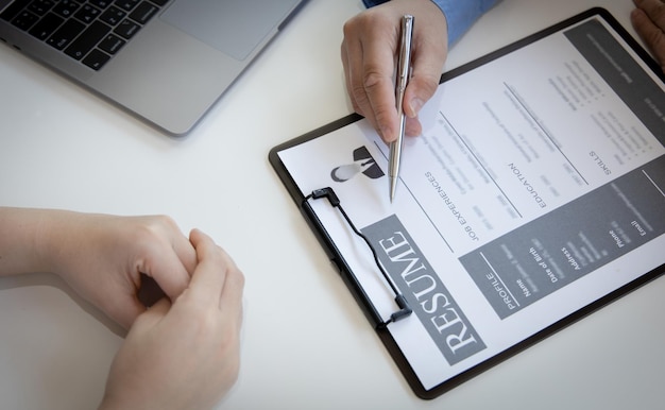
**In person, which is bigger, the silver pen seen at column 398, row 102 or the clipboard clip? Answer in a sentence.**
Setting the silver pen seen at column 398, row 102 against the clipboard clip, the bigger one is the silver pen.

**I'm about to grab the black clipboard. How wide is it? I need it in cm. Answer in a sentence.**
The real-world width of the black clipboard is close to 24.0 cm.

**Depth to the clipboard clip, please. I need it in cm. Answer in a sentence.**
The clipboard clip sits 73.1 cm from the camera.

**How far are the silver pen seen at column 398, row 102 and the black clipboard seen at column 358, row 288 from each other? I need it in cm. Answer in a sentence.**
The direct distance between the silver pen seen at column 398, row 102 and the black clipboard seen at column 358, row 288 works out to 15.9 cm.

